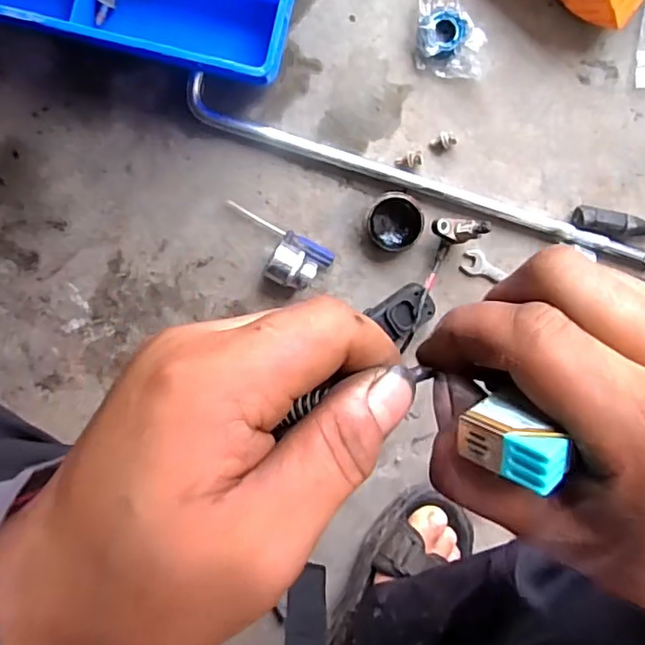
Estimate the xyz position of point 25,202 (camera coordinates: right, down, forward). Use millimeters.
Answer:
(-289, -124, 561)

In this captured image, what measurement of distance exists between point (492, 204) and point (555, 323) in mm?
448

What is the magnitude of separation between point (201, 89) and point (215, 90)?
1.4cm

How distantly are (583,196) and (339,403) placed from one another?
0.505 m

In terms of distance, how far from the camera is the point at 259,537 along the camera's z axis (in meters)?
0.155

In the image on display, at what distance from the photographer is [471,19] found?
51.6 centimetres

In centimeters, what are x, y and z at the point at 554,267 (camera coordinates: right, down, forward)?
(6.8, -1.8, 16.7)

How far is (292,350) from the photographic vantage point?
0.536ft

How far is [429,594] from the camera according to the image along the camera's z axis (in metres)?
0.533

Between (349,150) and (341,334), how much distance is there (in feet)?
1.383

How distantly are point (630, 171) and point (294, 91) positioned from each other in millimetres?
351

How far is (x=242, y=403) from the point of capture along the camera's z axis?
0.516 feet

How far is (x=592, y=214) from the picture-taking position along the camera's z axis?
1.861ft

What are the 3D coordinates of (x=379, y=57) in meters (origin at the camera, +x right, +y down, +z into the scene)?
(0.057, -0.264, 0.536)

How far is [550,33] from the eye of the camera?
1.714 ft

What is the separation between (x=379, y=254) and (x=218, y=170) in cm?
18.3

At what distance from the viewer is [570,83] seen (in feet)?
1.767

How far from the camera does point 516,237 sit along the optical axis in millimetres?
587
